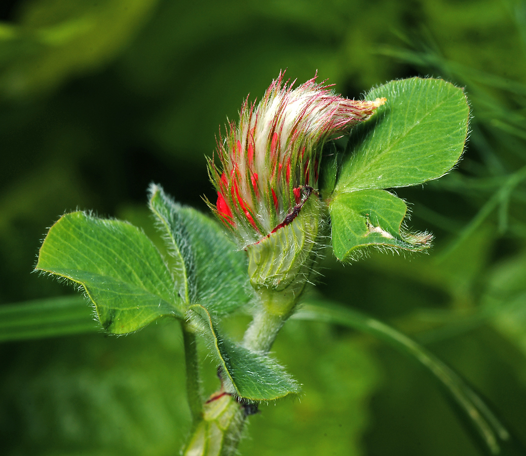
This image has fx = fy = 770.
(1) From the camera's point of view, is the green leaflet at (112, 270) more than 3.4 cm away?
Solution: yes
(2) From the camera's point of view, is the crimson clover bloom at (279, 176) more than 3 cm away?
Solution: yes
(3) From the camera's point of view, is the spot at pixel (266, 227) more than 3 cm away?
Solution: yes
